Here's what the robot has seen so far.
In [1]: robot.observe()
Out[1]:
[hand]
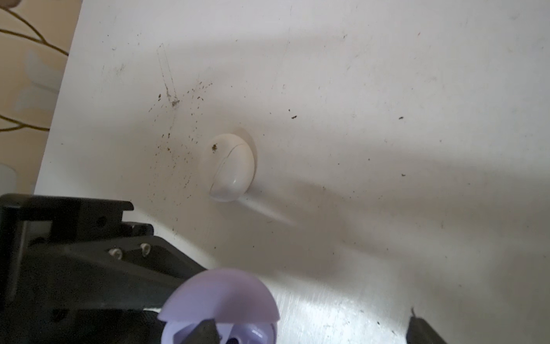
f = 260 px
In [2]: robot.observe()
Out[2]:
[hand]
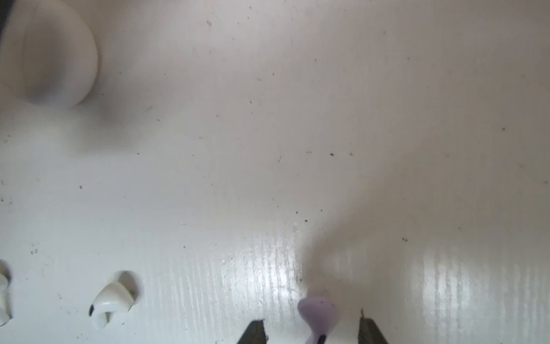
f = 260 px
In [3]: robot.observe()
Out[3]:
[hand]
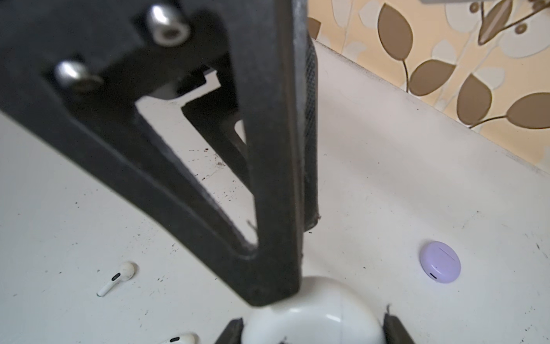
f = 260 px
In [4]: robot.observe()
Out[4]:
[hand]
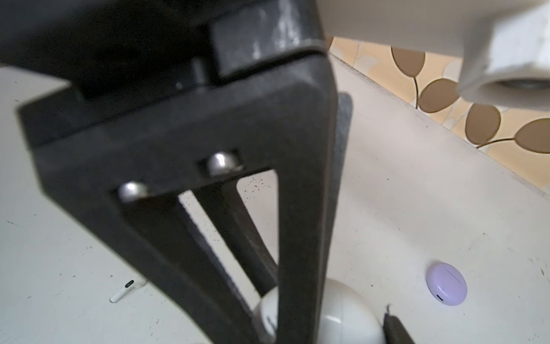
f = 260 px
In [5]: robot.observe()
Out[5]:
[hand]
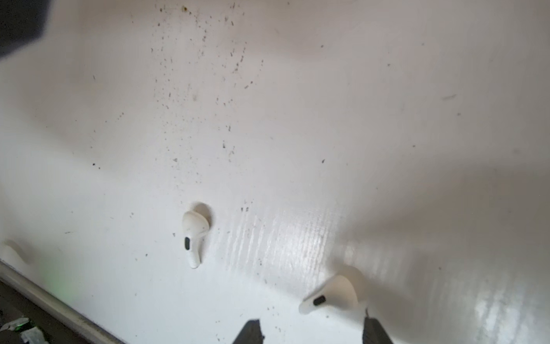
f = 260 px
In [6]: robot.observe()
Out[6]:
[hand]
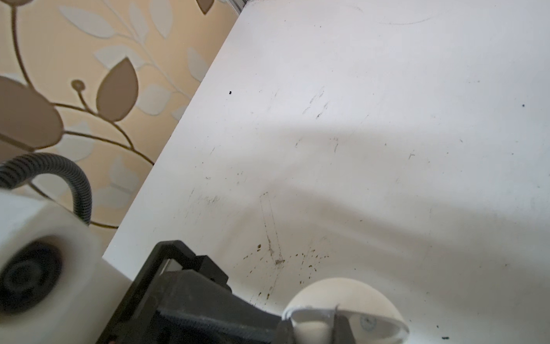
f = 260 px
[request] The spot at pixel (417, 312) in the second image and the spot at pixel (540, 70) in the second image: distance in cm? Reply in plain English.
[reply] Around 10.1 centimetres.
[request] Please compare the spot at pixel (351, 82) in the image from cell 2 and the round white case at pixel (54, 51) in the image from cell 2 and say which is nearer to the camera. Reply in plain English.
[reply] The spot at pixel (351, 82) in the image from cell 2, I think.
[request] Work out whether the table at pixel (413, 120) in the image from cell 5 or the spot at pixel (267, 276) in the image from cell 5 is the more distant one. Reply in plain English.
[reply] The spot at pixel (267, 276) in the image from cell 5 is further away.
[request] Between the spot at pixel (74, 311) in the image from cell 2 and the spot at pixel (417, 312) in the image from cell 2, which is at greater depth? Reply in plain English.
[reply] The spot at pixel (74, 311) in the image from cell 2 is more distant.
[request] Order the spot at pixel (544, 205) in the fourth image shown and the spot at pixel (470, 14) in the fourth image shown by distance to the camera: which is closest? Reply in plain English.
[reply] Pretty sure it's the spot at pixel (470, 14) in the fourth image shown.
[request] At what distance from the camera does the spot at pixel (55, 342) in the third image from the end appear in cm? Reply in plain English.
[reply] It's roughly 23.9 centimetres from the lens.
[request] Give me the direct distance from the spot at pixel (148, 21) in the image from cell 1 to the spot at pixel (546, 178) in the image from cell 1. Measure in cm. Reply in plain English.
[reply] Just about 41.3 centimetres.
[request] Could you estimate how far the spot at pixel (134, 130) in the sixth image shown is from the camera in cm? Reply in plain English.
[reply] It's roughly 55.4 centimetres from the lens.
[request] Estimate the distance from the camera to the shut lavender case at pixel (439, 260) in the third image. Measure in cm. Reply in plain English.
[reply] Its depth is about 29.1 centimetres.
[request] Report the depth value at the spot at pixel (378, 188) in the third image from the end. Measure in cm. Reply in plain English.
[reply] 40.2 centimetres.
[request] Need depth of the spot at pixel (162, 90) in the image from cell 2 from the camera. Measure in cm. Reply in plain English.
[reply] Roughly 13.4 centimetres.
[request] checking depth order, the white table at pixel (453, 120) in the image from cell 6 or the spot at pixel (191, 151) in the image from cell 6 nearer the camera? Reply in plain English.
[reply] It's the white table at pixel (453, 120) in the image from cell 6.
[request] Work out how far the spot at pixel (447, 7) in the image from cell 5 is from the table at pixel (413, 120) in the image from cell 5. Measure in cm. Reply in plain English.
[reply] The distance is about 4.2 centimetres.
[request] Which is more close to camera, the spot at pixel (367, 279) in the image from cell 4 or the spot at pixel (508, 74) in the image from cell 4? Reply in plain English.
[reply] The spot at pixel (508, 74) in the image from cell 4 is nearer the lens.
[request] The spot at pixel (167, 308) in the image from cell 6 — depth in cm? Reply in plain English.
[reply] Close to 12.1 centimetres.
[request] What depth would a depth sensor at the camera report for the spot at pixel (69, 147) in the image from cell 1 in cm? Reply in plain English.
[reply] I'd estimate 44.5 centimetres.
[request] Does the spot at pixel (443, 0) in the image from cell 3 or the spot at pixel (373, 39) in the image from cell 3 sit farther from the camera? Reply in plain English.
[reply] The spot at pixel (373, 39) in the image from cell 3, by depth.
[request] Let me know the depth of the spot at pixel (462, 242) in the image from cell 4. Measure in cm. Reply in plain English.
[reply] 35.7 centimetres.
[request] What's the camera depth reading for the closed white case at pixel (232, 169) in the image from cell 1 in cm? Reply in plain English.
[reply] 19.6 centimetres, roughly.
